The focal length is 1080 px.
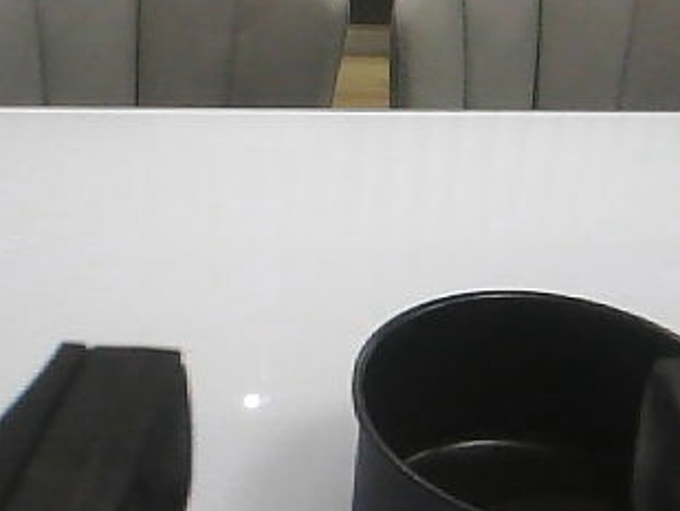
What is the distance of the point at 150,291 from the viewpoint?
663 millimetres

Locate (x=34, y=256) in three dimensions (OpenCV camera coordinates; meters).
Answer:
(-0.189, 0.000, 0.693)

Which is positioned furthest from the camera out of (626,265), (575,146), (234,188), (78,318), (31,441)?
(575,146)

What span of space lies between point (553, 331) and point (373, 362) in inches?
3.75

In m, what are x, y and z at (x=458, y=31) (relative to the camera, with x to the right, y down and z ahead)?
(0.149, -0.281, 1.335)

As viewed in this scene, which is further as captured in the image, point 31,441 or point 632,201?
point 632,201

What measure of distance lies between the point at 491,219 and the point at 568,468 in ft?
0.947

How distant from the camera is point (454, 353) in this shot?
51.4cm

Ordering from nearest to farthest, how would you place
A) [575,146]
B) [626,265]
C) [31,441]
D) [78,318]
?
[31,441] < [78,318] < [626,265] < [575,146]

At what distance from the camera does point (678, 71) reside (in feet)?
4.488

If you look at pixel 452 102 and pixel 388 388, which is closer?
pixel 388 388

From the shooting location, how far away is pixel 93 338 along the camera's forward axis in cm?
61.6

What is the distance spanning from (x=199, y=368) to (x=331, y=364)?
0.071 metres

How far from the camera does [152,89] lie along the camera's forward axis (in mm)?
1361

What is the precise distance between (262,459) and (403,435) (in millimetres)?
69

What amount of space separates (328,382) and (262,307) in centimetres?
8.6

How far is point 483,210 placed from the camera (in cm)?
79.8

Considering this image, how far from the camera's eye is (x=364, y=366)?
44.9cm

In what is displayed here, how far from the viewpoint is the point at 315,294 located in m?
0.673

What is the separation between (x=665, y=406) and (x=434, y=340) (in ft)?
1.316

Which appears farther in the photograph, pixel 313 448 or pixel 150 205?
pixel 150 205

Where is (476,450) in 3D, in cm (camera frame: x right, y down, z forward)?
(6.7, 9.5, 53.7)

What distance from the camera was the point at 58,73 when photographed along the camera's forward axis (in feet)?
4.297
